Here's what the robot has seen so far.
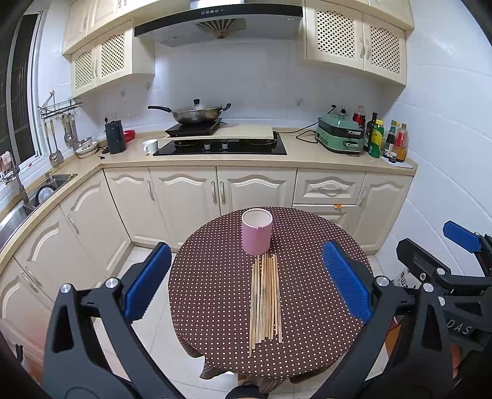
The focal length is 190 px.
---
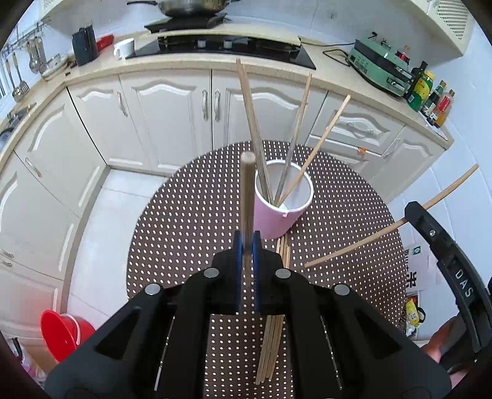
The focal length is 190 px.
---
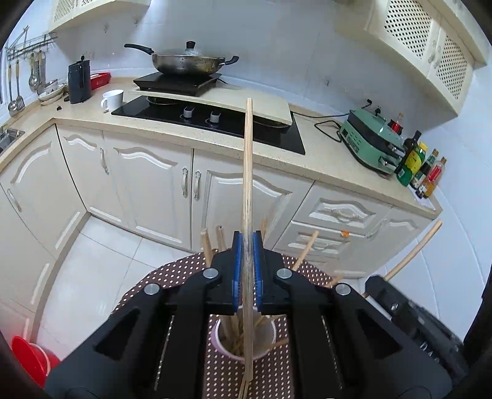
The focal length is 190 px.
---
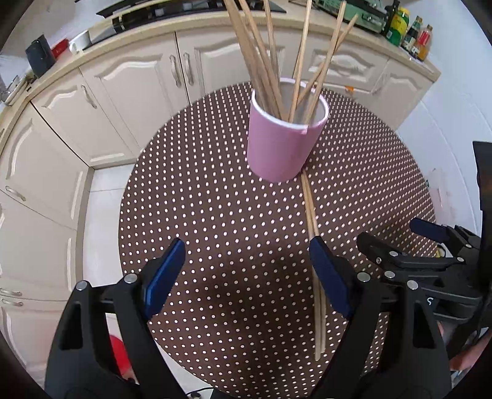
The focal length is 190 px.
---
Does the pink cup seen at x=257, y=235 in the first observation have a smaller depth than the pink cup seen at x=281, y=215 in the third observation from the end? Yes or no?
No
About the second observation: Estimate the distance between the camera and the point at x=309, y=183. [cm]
24.5 centimetres
